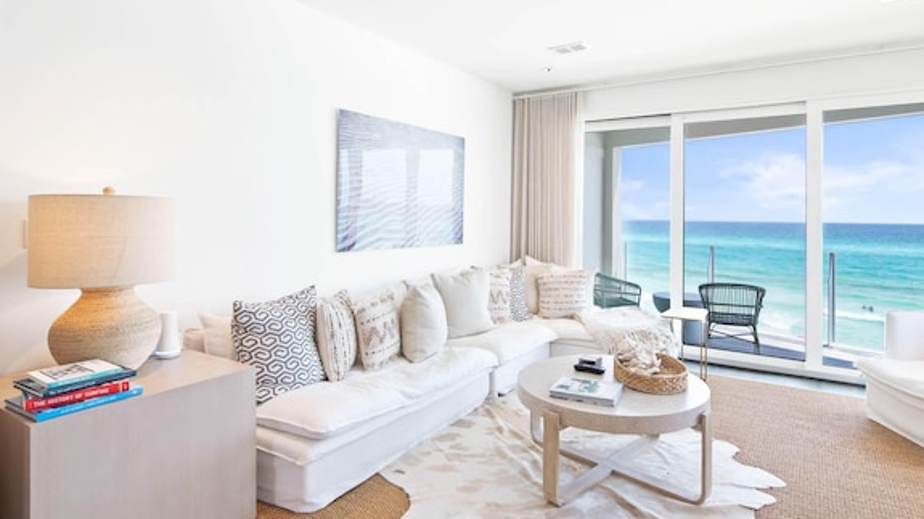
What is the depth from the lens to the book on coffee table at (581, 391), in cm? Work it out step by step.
Edges: (551, 385), (621, 395)
Real size across the line of sight: about 31.6 cm
Size in pixels = sqrt((621 - 551)^2 + (395 - 385)^2) = 71 px
Focal length: about 530 px
Distance = focal length * real size / size in pixels = 530 * 31.6 / 71 = 235.9 cm
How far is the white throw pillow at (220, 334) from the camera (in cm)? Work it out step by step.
Edges: (199, 314), (235, 360)
Real size across the line of sight: about 28.3 cm
Size in pixels = sqrt((235 - 199)^2 + (360 - 314)^2) = 58 px
Distance = focal length * real size / size in pixels = 530 * 28.3 / 58 = 258.6 cm
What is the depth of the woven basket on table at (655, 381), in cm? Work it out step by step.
Edges: (613, 374), (688, 374)
Real size across the line of sight: about 34.7 cm
Size in pixels = 688 - 613 = 75 px
Distance = focal length * real size / size in pixels = 530 * 34.7 / 75 = 245.2 cm
